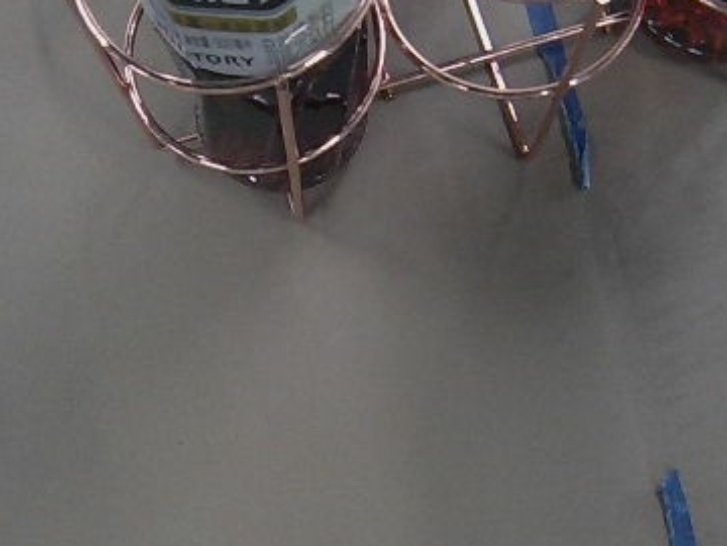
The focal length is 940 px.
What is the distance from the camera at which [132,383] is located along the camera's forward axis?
0.340m

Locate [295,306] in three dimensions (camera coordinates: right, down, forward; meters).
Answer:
(-0.025, 0.012, 0.346)

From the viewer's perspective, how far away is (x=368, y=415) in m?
0.335

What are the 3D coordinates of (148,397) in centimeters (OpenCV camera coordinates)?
(-7.9, 4.6, 33.8)

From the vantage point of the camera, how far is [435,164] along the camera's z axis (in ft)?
1.179

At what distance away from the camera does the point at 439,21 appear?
0.375 metres

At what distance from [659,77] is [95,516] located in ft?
0.865

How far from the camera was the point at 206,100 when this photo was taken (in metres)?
0.288

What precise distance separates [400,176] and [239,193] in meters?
0.062

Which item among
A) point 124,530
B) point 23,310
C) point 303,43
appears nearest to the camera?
point 303,43

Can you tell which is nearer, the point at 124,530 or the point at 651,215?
the point at 124,530

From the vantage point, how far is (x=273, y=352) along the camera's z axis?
1.121 ft

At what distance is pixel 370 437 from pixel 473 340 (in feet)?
0.167

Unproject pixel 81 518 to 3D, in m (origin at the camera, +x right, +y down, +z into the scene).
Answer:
(-0.101, 0.088, 0.327)

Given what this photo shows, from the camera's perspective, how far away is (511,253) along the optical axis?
0.350 metres

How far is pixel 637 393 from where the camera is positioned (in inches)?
13.20

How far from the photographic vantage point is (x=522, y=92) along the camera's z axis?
0.312 m

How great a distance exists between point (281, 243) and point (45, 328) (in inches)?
3.73

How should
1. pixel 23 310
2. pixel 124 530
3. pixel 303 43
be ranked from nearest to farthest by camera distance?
pixel 303 43, pixel 124 530, pixel 23 310

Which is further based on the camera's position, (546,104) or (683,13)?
(546,104)

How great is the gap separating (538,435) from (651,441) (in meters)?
0.038

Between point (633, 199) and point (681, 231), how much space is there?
0.021 metres
